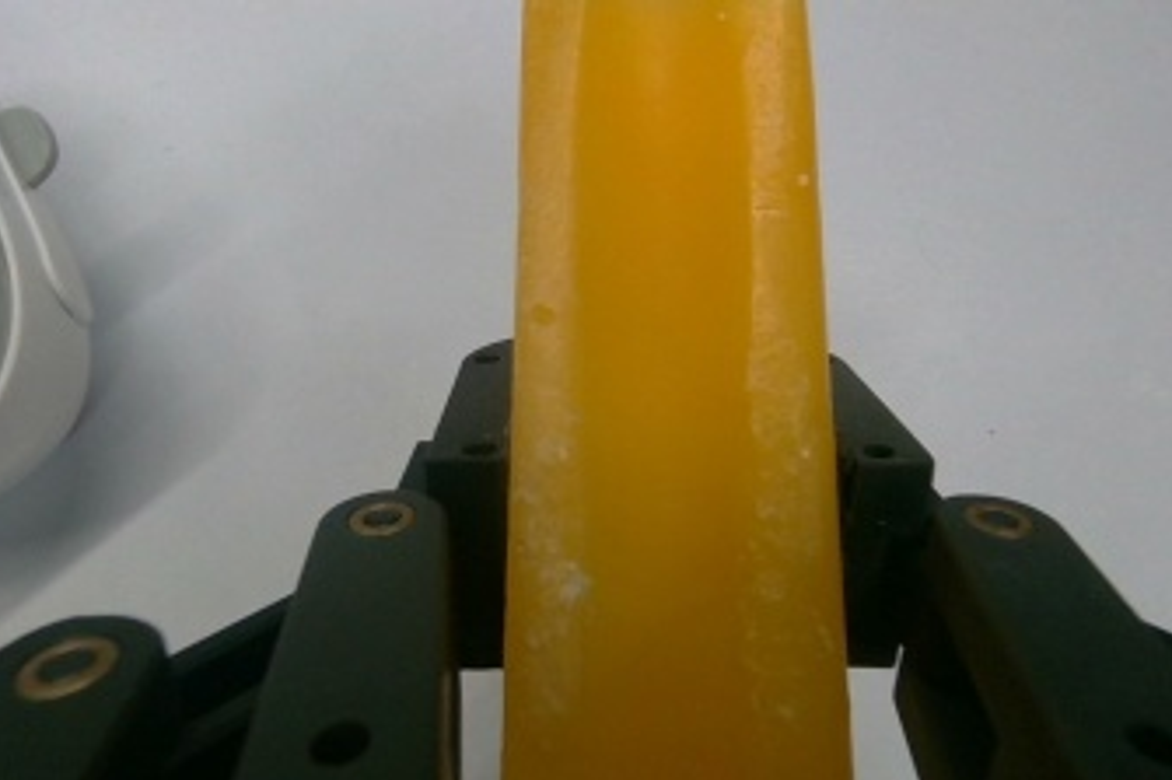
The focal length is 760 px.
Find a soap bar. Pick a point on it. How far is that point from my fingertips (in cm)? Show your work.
Where the fingertips would meet: pixel (632, 387), depth ≈ 10.8 cm
Soap bar: pixel (676, 708), depth ≈ 6.9 cm
Forward = object depth - fingertip depth = 6.9 - 10.8 = -3.9 cm
Right of the fingertips ≈ 0.2 cm
Down from the fingertips ≈ 3.1 cm
Distance = √(forward² + right² + down²) = √((-3.9)² + 0.2² + 3.1²) = 5.0 cm
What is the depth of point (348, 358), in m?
0.203
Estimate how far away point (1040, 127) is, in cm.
24.1
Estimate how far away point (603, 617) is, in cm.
7.1
